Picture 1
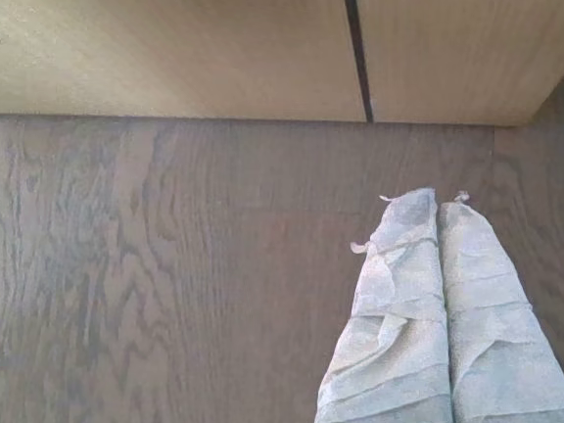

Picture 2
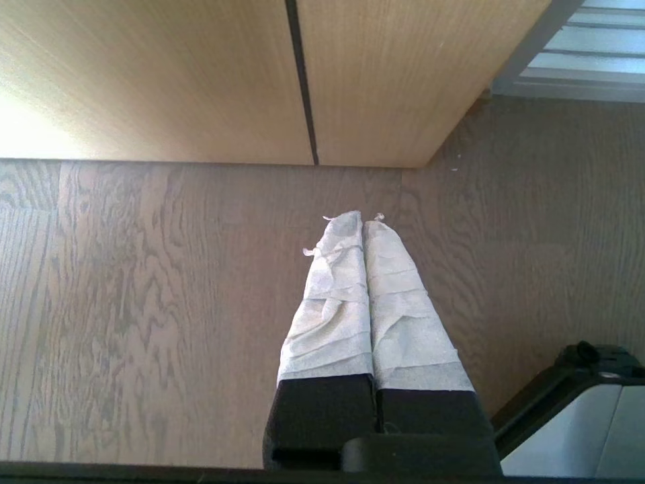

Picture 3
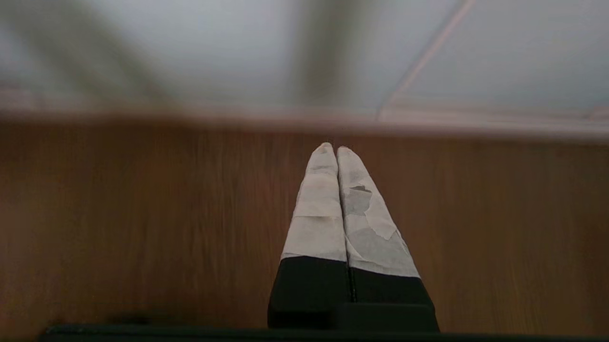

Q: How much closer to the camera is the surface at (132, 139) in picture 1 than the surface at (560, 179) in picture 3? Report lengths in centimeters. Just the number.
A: 16.5
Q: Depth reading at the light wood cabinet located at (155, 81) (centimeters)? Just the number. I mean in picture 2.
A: 39.7
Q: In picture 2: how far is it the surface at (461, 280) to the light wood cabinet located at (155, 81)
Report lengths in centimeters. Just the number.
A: 47.8
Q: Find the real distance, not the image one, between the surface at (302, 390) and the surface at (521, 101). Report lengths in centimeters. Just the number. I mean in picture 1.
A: 34.7
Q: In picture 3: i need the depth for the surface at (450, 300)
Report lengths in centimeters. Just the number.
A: 78.0
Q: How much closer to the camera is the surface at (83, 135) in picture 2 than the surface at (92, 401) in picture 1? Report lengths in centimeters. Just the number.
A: 12.3
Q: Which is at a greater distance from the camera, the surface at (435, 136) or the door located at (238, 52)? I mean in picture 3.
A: surface at (435, 136)
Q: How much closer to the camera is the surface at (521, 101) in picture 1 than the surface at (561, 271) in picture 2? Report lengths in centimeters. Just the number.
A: 10.4
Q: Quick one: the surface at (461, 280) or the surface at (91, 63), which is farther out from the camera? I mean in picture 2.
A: surface at (461, 280)
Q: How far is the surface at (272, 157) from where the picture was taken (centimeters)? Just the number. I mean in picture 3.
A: 80.7
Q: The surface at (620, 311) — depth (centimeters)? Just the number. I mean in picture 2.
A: 63.9
